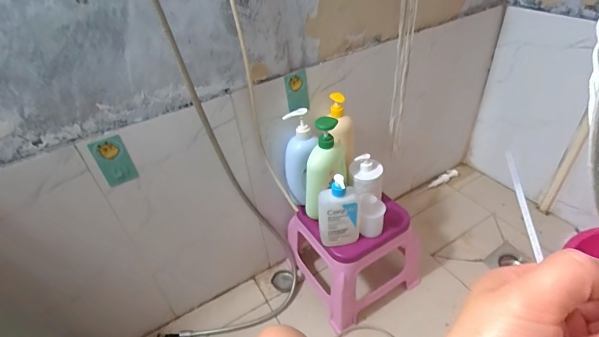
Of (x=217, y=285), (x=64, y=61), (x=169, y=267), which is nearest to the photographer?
(x=64, y=61)

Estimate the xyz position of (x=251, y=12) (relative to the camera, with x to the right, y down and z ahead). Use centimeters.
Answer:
(-9.5, -31.0, 68.7)

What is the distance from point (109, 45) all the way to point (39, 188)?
29.0cm

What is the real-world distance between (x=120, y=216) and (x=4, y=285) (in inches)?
9.90

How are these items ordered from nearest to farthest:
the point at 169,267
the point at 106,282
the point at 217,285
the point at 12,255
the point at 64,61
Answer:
1. the point at 64,61
2. the point at 12,255
3. the point at 106,282
4. the point at 169,267
5. the point at 217,285

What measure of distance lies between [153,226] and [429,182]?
1027 millimetres

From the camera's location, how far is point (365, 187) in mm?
866

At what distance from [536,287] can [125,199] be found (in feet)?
2.457

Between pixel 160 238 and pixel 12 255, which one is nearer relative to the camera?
pixel 12 255

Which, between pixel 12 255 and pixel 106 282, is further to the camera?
pixel 106 282

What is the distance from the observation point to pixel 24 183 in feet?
1.992

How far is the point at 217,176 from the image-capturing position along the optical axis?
833mm

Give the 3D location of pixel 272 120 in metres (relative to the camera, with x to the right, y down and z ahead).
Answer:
(-0.066, -0.116, 0.835)

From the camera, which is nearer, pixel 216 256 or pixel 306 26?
pixel 306 26

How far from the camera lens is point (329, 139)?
2.560 feet

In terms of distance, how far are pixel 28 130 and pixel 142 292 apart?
505 millimetres

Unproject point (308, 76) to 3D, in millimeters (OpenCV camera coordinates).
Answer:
(20, -219, 824)

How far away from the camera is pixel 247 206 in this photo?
942 mm

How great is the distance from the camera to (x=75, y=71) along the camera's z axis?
0.580 metres

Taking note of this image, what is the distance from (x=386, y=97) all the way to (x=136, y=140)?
66.7cm

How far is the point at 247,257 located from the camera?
1.048 metres

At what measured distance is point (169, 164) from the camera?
0.743 metres

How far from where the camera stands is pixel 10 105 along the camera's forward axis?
1.825 ft
